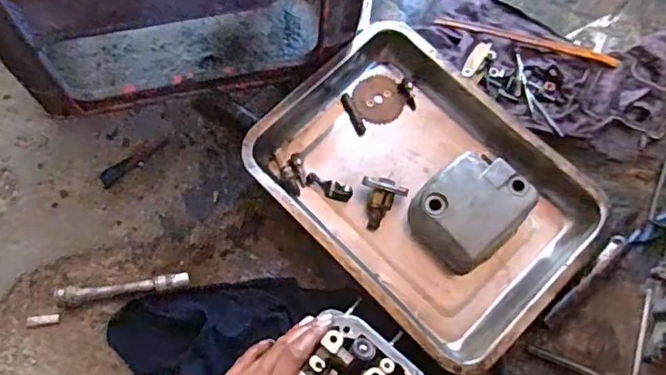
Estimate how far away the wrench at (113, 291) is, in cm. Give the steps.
Edges: (54, 298), (190, 281)
Real size across the view ≈ 15.3 cm
Apparent size = √((190 - 54)² + (298 - 281)²) = 137 px
Focal length ≈ 560 px
Distance from the camera = focal length · real size / apparent size = 560 · 15.3 / 137 = 62.5 cm
